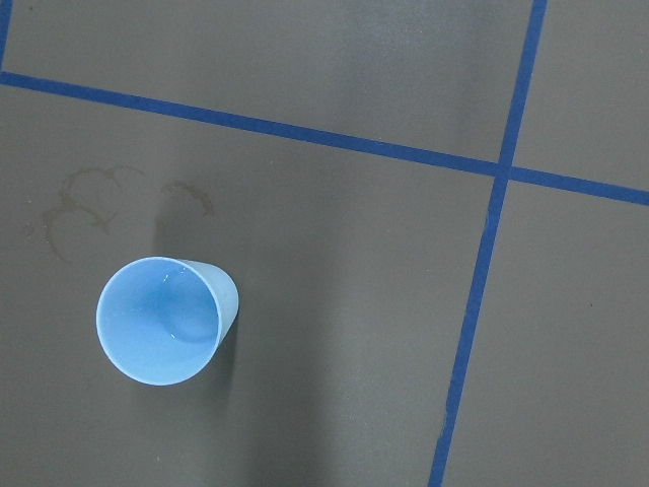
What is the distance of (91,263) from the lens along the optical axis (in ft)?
1.20

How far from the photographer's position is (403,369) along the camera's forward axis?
1.156 ft

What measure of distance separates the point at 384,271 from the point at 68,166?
25.8 centimetres

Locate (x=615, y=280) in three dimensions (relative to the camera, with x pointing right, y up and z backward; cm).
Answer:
(21.1, -2.8, -34.0)

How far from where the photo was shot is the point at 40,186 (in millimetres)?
366

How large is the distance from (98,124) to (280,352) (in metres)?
0.23

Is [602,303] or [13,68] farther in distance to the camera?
[13,68]

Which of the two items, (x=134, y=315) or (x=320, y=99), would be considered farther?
(x=320, y=99)

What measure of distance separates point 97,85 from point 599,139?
14.84 inches

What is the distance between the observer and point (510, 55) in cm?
33.9

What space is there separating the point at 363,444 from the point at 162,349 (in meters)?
0.17

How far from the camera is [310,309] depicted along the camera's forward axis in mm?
355

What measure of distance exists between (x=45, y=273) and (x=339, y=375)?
0.802ft

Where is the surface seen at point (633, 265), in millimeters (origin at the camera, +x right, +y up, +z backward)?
(224, -17, -339)

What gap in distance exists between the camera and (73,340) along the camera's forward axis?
0.37 m

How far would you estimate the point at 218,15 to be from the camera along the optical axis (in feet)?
1.15

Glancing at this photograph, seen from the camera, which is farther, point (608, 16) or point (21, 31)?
point (21, 31)

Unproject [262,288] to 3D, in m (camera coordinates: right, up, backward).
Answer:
(-0.048, -0.036, -0.357)

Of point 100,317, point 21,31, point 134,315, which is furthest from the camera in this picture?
point 21,31

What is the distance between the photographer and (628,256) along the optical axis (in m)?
0.34

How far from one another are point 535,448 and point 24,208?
0.43 meters

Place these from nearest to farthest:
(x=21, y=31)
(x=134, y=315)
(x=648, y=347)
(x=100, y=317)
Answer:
(x=100, y=317), (x=134, y=315), (x=648, y=347), (x=21, y=31)

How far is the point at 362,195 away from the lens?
0.35m
